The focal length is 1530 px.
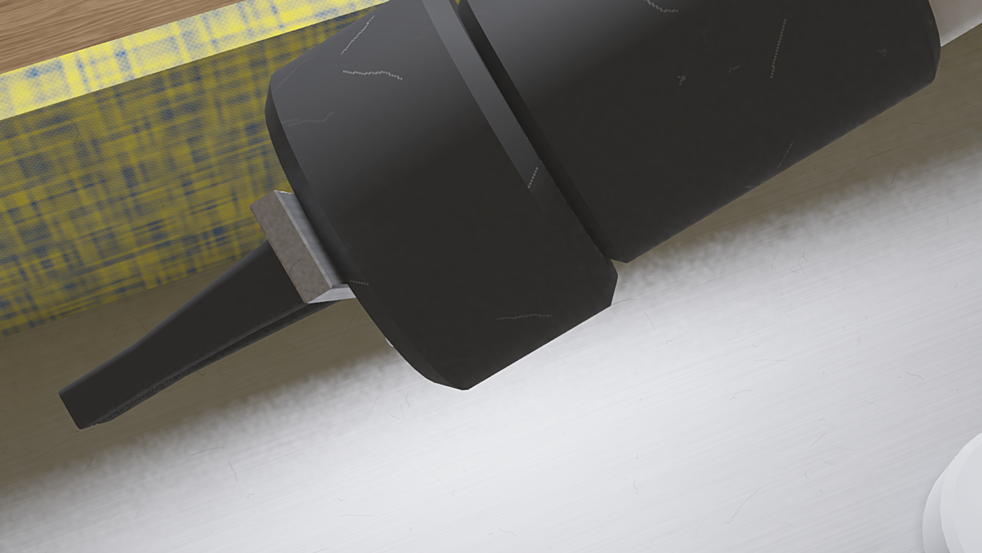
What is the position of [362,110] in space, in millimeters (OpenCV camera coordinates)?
(-23, -30, 278)

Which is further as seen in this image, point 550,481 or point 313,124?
point 550,481

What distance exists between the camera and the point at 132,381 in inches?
12.14

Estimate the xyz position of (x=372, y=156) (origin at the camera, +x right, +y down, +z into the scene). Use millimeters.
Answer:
(-21, -22, 275)

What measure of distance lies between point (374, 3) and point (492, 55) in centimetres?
31.7

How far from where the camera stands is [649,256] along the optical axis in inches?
28.16

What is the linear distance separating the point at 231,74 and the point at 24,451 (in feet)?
0.65

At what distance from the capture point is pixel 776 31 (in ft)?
0.90

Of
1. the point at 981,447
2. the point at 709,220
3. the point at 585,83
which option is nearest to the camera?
the point at 585,83

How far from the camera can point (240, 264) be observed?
0.972 ft

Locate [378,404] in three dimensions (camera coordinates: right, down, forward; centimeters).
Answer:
(-5.0, 5.7, 67.7)

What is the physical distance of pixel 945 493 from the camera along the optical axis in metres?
0.63

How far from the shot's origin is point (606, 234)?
288 mm

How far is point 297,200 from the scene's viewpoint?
11.08 inches

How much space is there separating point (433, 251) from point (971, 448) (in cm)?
42.6

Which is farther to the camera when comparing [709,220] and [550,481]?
[709,220]

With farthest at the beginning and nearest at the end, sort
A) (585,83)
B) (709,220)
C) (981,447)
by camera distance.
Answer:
(709,220), (981,447), (585,83)

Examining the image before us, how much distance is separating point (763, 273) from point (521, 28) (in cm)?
45.1

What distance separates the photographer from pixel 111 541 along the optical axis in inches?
25.42

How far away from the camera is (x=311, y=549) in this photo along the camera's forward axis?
64.6 cm

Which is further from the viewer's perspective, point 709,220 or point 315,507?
point 709,220

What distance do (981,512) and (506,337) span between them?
1.298 feet

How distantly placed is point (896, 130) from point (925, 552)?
0.22 meters
